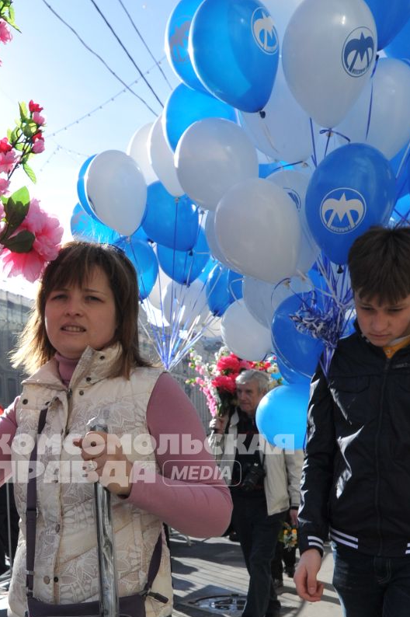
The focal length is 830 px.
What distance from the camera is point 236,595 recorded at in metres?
7.44

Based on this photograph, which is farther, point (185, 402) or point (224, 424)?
point (224, 424)

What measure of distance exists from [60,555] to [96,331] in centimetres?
54

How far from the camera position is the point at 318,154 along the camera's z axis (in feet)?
16.4

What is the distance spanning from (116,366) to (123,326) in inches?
4.5

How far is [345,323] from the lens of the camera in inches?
182

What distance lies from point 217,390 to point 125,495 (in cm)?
595

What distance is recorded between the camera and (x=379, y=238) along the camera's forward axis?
103 inches

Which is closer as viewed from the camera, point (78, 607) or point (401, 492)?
point (78, 607)

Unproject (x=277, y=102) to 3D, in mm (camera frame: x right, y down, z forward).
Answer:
(386, -1130, 5092)

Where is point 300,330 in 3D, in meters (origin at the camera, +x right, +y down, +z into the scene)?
(0.52, 0.14, 4.78)

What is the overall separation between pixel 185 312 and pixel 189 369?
8.65 metres

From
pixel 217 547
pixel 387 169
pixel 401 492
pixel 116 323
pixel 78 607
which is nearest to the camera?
pixel 78 607

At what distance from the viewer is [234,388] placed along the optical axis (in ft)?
23.5

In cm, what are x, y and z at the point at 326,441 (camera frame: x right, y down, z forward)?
(39, 44, 277)

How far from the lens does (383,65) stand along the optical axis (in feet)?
15.9

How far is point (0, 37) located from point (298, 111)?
9.49ft

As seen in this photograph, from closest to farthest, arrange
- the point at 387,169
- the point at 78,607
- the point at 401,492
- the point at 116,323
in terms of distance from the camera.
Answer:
the point at 78,607, the point at 116,323, the point at 401,492, the point at 387,169

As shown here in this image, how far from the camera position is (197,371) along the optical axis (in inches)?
664

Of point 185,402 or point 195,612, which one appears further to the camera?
point 195,612

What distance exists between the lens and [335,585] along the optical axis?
8.51 ft

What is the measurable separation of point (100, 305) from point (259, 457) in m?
4.16

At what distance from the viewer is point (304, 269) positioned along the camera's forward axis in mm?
4750
